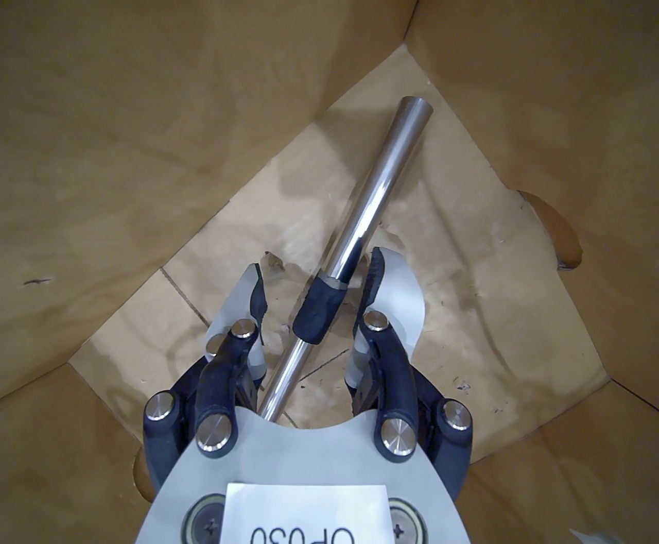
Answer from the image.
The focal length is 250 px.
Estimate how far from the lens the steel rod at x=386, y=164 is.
It's about 11.0 centimetres away.
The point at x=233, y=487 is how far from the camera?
It's about 4.9 centimetres away.
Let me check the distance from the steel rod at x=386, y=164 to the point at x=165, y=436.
Close to 12.4 centimetres.
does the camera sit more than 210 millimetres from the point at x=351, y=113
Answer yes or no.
no
